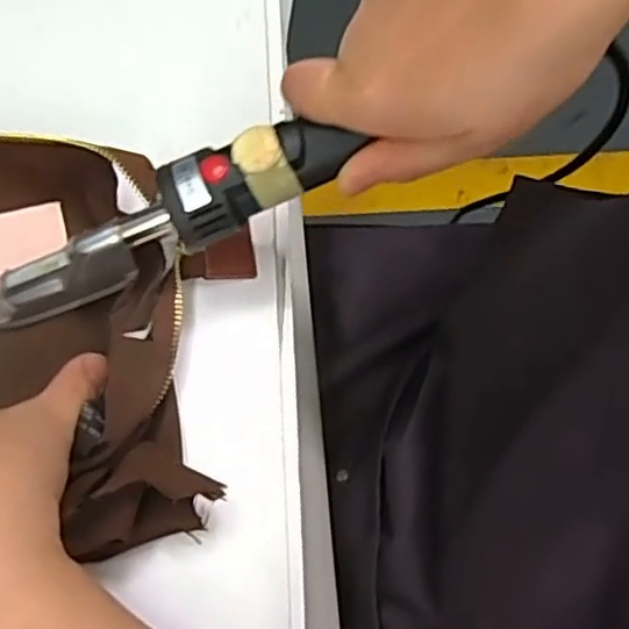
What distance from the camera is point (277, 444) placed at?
353 millimetres

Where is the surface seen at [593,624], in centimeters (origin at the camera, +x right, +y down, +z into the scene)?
(7.9, 9.0, 23.0)

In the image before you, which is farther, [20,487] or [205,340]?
[205,340]

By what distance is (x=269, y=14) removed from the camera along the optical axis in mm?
446

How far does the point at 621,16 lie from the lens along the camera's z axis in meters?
0.263

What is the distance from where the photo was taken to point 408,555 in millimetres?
380

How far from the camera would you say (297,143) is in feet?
1.019

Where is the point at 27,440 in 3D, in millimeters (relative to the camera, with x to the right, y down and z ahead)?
(-108, 47, 277)

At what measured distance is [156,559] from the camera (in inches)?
12.77

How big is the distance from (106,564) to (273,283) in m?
0.151

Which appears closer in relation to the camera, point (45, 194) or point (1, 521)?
point (1, 521)

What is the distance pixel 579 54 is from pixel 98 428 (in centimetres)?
22.5

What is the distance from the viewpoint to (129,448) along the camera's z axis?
324 millimetres

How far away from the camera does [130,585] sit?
319 mm

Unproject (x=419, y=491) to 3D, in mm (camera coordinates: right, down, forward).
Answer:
(50, 88, 385)

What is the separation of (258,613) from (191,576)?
0.032 m

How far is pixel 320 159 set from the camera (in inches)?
12.41

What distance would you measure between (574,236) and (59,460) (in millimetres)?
217

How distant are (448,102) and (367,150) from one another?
0.041 metres

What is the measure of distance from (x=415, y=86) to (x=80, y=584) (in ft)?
0.673
